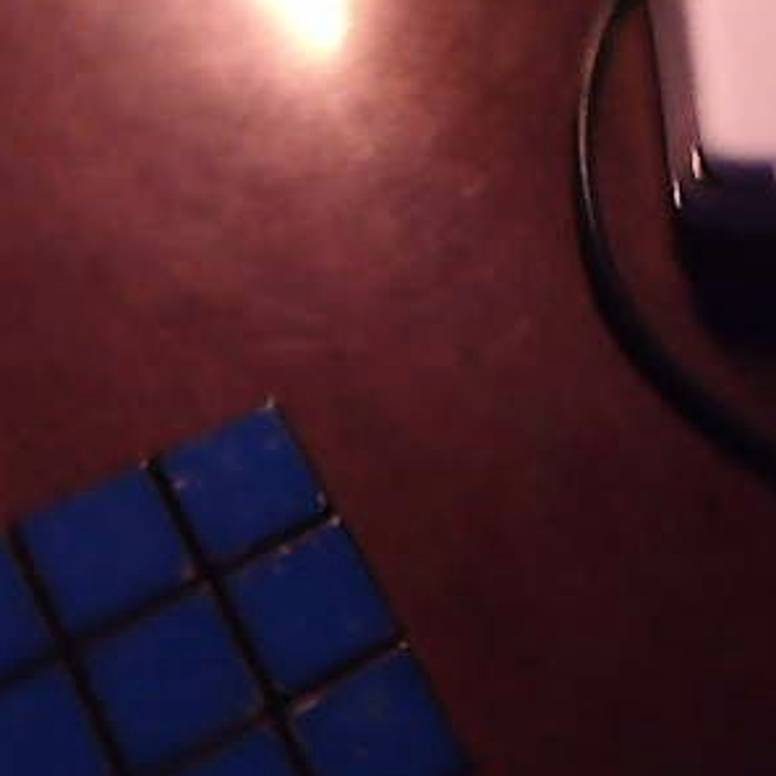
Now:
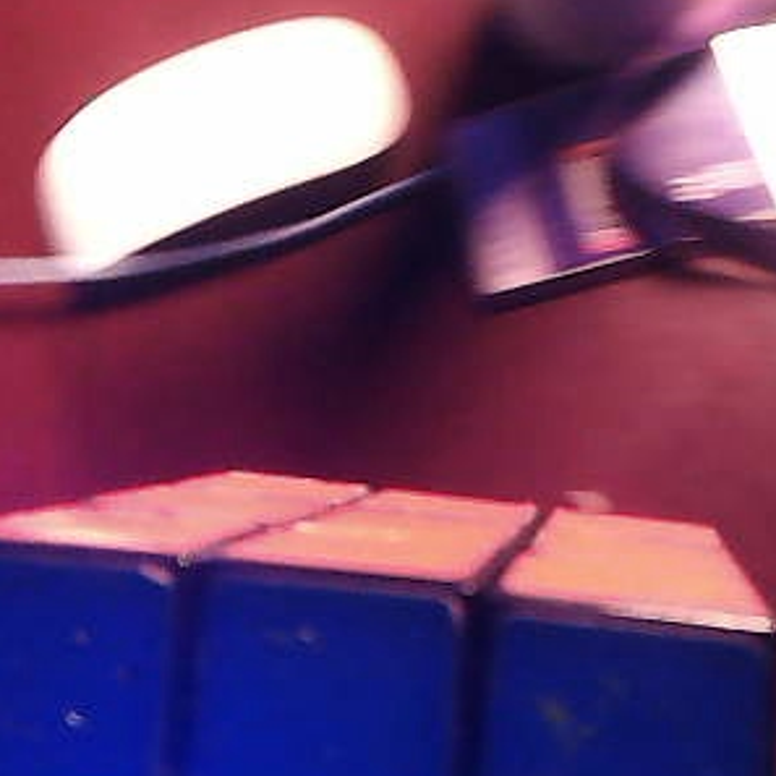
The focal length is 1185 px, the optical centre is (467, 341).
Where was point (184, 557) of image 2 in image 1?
moved
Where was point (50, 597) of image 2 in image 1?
moved
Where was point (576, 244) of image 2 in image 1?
out of view
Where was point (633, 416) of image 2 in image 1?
out of view
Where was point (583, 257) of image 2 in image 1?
out of view
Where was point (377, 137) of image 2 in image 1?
out of view
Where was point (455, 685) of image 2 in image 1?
moved
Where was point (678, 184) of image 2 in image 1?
out of view
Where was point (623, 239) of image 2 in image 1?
out of view
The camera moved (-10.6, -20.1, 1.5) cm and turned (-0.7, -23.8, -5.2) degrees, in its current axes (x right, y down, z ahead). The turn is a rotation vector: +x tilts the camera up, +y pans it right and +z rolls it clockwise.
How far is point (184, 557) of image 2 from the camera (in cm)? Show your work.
Same point in image 1: it moved, so can't triangulate
Estimated depth ≈ 7.8 cm
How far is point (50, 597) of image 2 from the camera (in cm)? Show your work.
Same point in image 1: it moved, so can't triangulate
Estimated depth ≈ 7.9 cm
